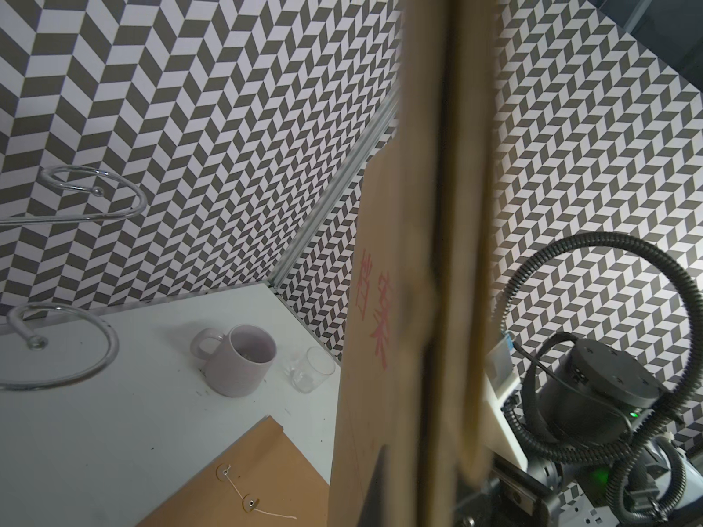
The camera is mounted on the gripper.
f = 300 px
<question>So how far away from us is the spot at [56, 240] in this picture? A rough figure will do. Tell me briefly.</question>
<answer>Estimated at 432 mm.</answer>
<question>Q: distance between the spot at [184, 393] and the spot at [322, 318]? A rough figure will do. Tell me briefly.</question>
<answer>About 414 mm, straight-line.</answer>
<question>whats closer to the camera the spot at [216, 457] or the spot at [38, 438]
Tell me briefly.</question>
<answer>The spot at [38, 438].</answer>
